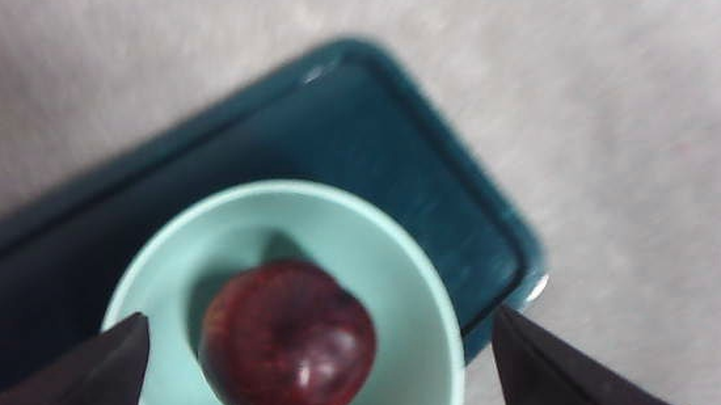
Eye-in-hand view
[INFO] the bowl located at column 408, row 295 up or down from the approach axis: Down
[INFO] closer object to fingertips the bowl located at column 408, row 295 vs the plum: The plum
